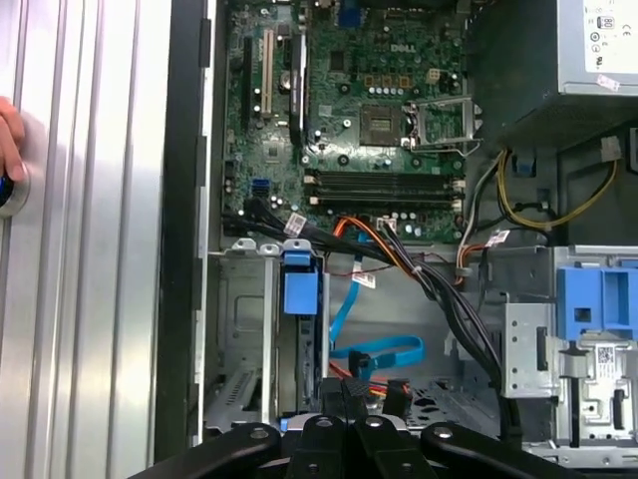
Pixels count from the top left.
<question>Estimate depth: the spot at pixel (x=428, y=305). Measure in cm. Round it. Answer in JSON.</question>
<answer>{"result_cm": 42}</answer>
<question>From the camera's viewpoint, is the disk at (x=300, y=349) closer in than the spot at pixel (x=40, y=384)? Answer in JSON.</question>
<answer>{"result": true}</answer>
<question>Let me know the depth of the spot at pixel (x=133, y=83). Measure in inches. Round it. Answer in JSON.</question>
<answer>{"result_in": 17}</answer>
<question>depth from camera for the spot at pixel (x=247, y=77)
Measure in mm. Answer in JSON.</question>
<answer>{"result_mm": 402}</answer>
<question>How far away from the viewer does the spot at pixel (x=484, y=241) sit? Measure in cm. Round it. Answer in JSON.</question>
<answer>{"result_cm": 41}</answer>
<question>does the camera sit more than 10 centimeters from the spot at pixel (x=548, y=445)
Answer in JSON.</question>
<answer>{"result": true}</answer>
